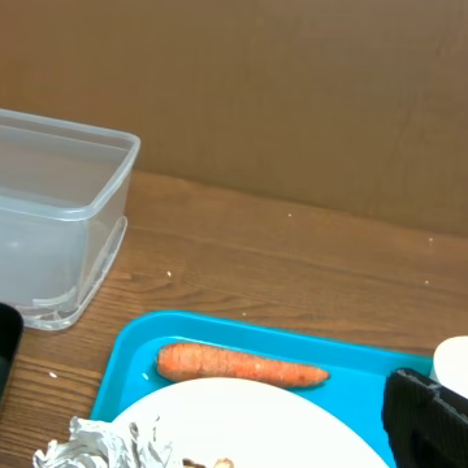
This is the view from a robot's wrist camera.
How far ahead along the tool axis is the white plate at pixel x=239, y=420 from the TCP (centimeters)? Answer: Around 12.0 cm.
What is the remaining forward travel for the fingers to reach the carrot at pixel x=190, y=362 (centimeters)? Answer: Around 14.8 cm.
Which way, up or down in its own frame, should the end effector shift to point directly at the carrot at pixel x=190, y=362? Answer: Down.
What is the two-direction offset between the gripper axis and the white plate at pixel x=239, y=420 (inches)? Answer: Right 1.4 in / down 6.0 in.
